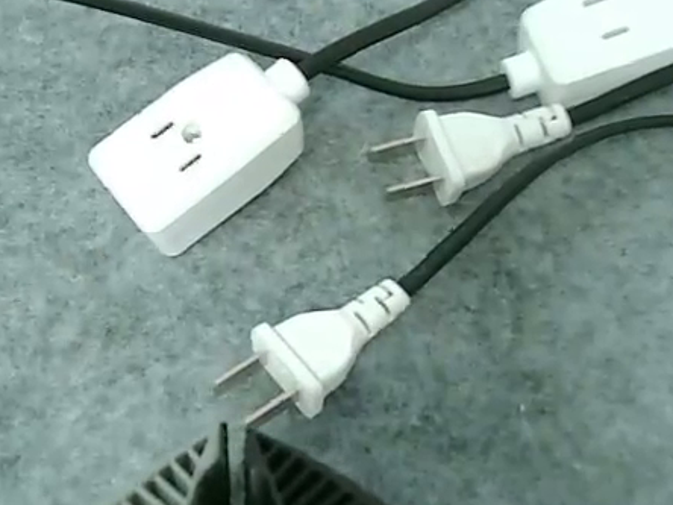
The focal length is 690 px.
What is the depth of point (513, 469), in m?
0.148
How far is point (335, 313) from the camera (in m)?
0.148
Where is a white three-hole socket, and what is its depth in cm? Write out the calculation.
Location: (203, 150)
Edges: (124, 210), (301, 75)
Apparent size = sqrt((301 - 124)^2 + (210 - 75)^2) = 223 px
Real size: about 5.0 cm
Distance from the camera = focal length * real size / apparent size = 690 * 5.0 / 223 = 15.5 cm
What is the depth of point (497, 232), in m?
0.161
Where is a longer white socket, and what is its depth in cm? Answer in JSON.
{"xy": [619, 28], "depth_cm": 15.8}
